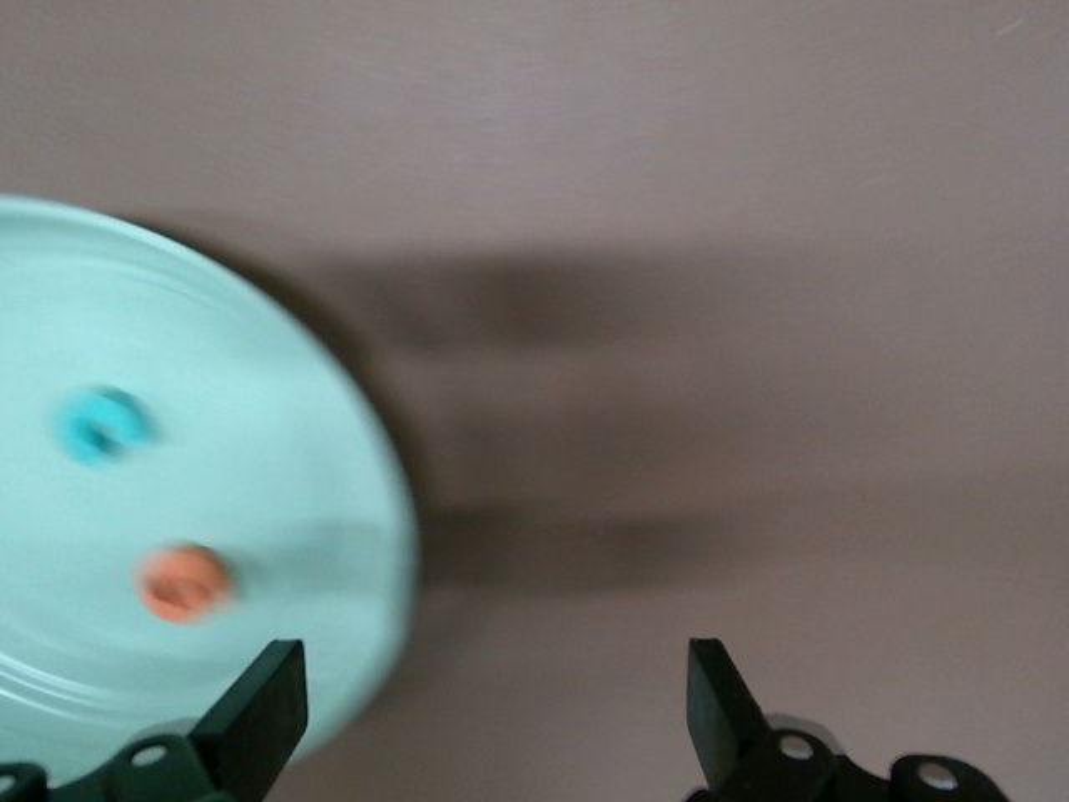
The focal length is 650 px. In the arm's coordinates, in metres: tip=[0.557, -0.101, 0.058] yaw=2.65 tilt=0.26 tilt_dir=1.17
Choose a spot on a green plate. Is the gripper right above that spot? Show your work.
Green plate: at (253, 485)
Spot straight below the gripper: (504, 526)
Gap right in the picture ≈ -0.079 m
Gap up in the picture ≈ 0.024 m
Picture right, in the arm's axes = (cos(yaw), sin(yaw)) = (cos(2.65), sin(2.65)) = (-0.882, 0.472)
Picture up, in the arm's axes = (-sin(yaw), cos(yaw)) = (-0.472, -0.882)
Move = gap right × picture right + gap up × picture up = -0.079 × (-0.882, 0.472) + 0.024 × (-0.472, -0.882) = (0.058, -0.058) m
New position = tip + move = (0.557, -0.101) + (0.058, -0.058) = (0.615, -0.159) m
Distance to move = √(0.058² + (-0.058)²) = 0.082 m
Lined up (within 0.02 m)? 0.082 ≥ 0.02, so no
